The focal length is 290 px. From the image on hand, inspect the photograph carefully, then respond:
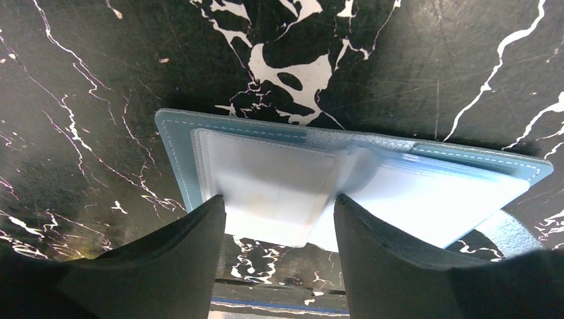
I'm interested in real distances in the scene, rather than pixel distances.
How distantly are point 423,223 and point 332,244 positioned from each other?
6.0cm

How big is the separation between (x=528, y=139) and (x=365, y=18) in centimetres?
8.4

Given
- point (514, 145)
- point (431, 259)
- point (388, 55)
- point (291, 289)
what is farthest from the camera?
point (291, 289)

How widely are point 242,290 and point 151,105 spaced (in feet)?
0.884

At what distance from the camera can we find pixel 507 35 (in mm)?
81

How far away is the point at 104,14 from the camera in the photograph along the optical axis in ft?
0.281

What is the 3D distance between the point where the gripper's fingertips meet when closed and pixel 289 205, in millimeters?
7

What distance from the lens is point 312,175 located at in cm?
12.8

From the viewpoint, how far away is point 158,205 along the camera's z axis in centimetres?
17.7

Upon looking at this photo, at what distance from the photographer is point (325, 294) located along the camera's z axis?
0.316 m

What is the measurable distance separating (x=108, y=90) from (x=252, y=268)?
0.193 metres

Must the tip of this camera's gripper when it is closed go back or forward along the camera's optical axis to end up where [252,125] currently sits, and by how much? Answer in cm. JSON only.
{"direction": "back", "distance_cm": 3.8}

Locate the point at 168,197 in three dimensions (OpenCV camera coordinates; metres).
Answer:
(-0.067, 0.020, 0.168)

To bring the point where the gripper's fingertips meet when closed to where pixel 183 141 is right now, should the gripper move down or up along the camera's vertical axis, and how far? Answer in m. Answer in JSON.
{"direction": "up", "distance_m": 0.028}

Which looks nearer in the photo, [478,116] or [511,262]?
[511,262]

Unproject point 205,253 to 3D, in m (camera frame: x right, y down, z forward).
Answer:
(-0.028, 0.034, 0.106)

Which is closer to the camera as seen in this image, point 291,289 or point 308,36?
point 308,36

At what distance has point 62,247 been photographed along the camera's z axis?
253 millimetres

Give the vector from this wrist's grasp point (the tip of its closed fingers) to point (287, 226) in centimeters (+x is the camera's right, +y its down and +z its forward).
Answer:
(0.5, 1.9, 2.1)

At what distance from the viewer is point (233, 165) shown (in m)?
0.128

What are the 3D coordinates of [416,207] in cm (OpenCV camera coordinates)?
(6.6, 2.2, 14.2)

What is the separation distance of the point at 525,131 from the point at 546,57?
33mm

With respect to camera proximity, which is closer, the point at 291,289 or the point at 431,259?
the point at 431,259

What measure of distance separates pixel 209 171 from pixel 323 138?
5.6 centimetres

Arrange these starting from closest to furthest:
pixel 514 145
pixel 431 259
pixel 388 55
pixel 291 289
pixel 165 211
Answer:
pixel 431 259
pixel 388 55
pixel 514 145
pixel 165 211
pixel 291 289

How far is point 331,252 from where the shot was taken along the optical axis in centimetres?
21.3

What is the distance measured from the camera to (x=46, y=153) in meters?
0.144
